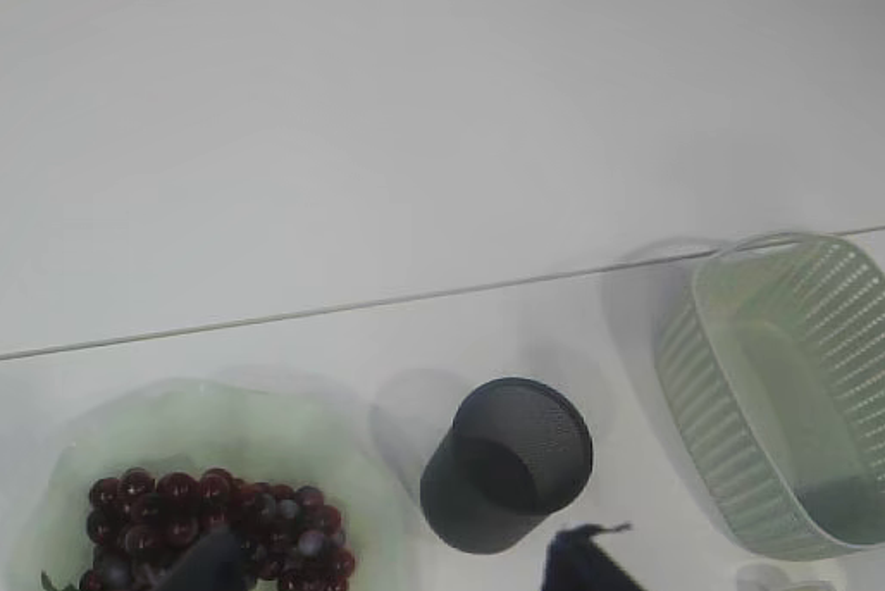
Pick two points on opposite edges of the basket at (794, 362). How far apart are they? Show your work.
True size ≈ 21.9 cm
Edge pixels: (792, 235), (792, 559)
Size in the image = 559 - 235 = 324 px
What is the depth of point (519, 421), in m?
0.54
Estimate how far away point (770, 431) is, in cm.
62.9
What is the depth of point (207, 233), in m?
0.63
